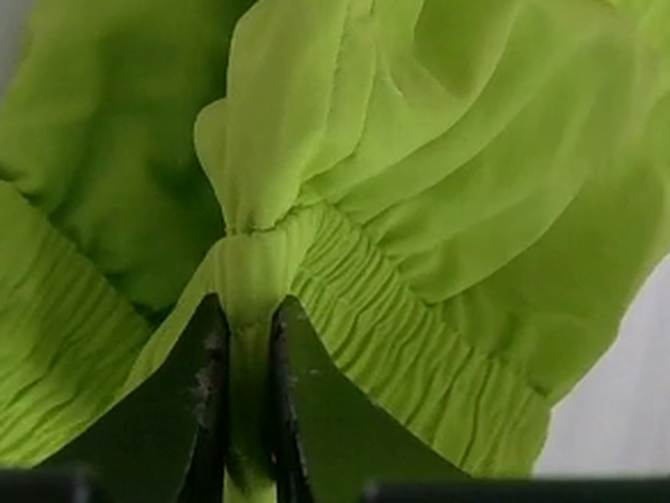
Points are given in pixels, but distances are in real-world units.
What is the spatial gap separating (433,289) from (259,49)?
0.340ft

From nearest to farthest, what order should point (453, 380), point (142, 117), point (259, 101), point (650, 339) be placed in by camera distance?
point (259, 101) < point (142, 117) < point (453, 380) < point (650, 339)

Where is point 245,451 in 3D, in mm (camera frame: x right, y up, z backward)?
(-13, -28, -127)

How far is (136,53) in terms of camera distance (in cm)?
18.6

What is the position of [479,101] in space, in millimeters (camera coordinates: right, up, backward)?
(36, 38, -231)

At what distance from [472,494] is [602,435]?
1.582ft

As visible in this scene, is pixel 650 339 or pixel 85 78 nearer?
pixel 85 78

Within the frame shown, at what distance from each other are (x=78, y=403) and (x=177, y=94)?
0.226 feet

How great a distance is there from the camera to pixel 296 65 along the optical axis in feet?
0.50

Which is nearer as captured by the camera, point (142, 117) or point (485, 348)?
point (142, 117)

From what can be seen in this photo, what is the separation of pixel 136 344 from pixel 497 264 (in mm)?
111

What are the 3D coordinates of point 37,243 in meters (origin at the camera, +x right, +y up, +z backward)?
(-0.060, 0.001, -0.175)

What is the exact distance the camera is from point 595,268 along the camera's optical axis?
0.918 feet

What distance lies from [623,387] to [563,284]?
245mm

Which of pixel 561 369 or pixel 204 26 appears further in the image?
pixel 561 369

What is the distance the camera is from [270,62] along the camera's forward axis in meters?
0.15

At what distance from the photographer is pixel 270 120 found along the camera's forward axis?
0.15 meters

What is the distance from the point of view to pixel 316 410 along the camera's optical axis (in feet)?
0.31

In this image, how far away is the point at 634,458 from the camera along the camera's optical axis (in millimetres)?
539

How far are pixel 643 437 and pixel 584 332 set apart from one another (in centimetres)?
30.2

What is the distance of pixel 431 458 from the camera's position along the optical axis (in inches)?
3.36

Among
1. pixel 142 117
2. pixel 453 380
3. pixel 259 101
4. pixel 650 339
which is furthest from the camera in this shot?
pixel 650 339

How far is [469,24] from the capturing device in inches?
8.98
